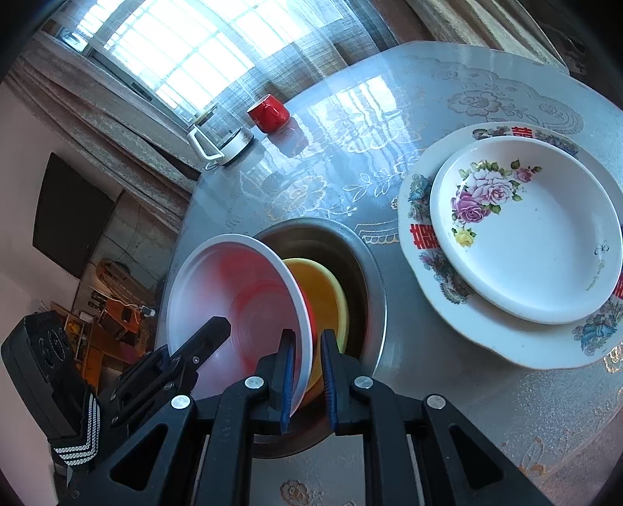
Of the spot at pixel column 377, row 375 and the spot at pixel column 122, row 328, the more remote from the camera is the spot at pixel column 122, row 328.
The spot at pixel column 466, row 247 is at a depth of 126 mm.
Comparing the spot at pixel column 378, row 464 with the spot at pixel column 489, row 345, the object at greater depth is the spot at pixel column 489, row 345.
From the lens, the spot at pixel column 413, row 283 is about 160 mm away.
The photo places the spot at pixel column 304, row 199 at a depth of 292 mm.
